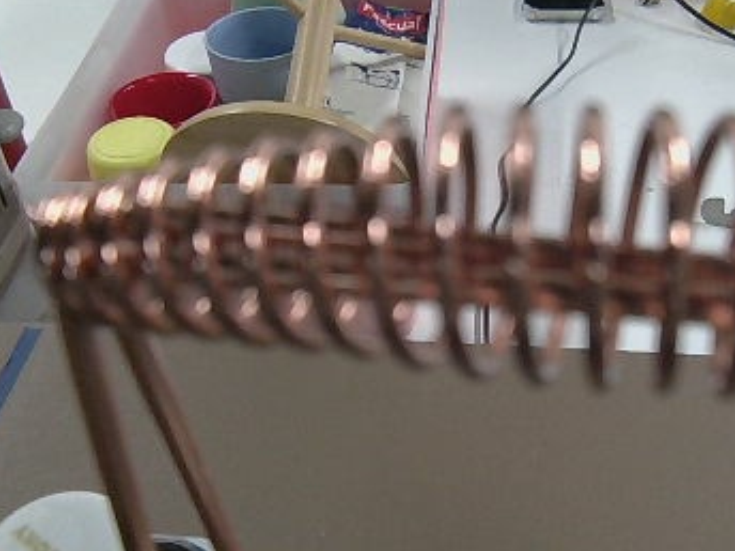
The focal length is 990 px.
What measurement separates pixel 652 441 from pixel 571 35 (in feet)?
1.92

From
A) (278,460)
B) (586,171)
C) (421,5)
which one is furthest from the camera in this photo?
(421,5)

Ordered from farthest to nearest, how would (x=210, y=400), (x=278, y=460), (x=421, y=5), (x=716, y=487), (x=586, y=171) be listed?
(x=421, y=5) > (x=210, y=400) > (x=278, y=460) > (x=716, y=487) > (x=586, y=171)

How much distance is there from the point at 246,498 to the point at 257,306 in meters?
0.38

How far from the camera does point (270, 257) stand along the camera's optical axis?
0.08m

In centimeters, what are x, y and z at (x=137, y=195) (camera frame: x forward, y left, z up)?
(8.0, 1.8, 0.6)

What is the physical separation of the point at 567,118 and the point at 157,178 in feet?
2.62

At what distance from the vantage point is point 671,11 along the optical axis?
96.7 cm

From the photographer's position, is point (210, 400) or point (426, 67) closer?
point (210, 400)

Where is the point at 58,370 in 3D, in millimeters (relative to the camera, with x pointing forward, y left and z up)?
(519, 155, -49)

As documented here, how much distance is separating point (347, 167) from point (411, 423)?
0.39 meters

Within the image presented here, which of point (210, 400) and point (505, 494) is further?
point (210, 400)

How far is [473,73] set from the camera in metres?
0.91

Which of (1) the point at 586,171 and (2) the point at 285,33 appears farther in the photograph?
(2) the point at 285,33

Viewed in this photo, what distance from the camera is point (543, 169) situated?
788 millimetres

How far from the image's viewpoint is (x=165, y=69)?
2.655 feet

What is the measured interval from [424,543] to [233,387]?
13.3 cm

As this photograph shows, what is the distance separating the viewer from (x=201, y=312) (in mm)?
84

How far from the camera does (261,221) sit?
0.08 metres

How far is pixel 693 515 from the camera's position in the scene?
419 millimetres

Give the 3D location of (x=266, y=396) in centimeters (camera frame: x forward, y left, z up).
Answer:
(49.3, 5.0, -5.9)

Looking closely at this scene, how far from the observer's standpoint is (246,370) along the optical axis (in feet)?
1.66

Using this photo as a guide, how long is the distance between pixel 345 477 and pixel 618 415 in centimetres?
13.3
